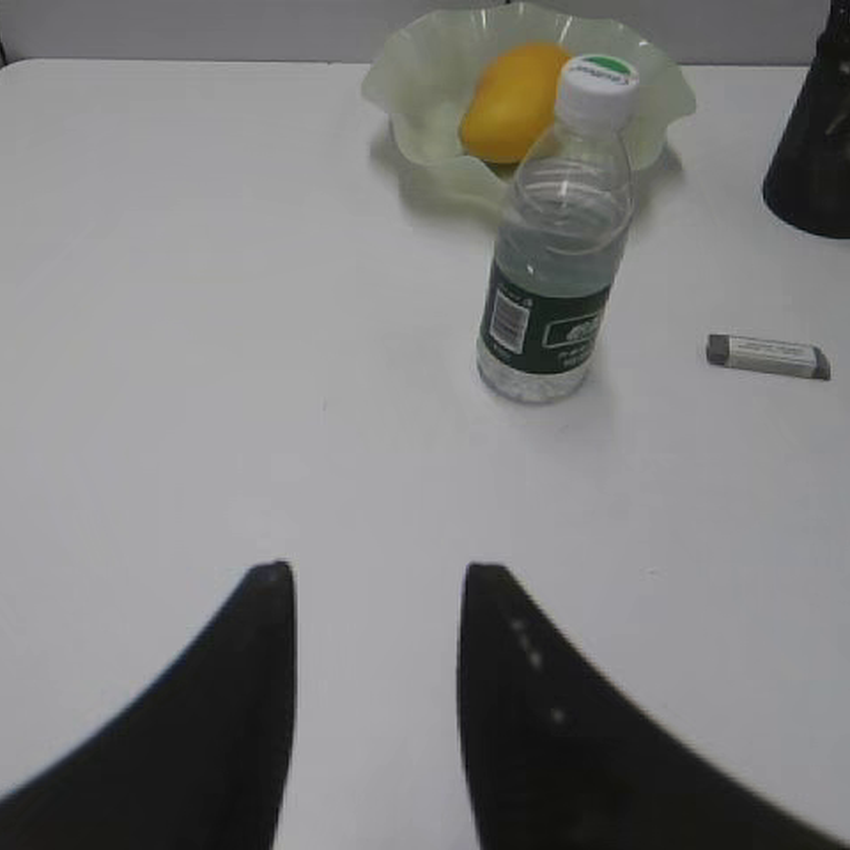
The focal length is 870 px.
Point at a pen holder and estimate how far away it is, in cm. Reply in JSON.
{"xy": [849, 149], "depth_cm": 50.6}
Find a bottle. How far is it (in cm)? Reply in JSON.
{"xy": [562, 234], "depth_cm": 37.8}
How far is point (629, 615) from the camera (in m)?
0.38
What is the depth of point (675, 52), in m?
0.68
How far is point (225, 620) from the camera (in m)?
0.10
